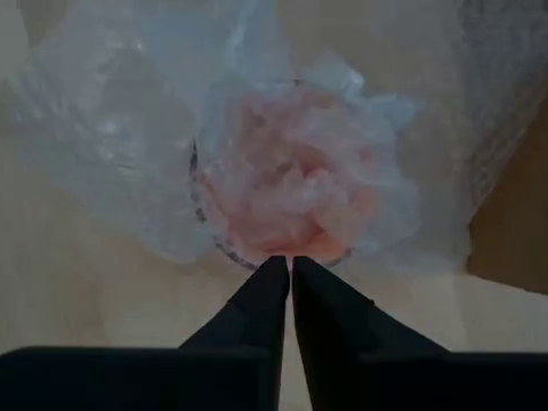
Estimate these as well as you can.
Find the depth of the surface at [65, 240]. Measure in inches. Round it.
Its depth is about 9 in.
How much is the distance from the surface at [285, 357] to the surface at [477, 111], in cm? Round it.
Best guess: 24 cm.
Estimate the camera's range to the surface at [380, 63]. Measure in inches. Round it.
11 in, roughly.
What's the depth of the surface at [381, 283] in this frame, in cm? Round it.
28 cm or so.
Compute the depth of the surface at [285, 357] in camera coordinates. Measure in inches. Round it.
It's about 11 in away.
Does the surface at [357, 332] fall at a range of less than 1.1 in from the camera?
No.
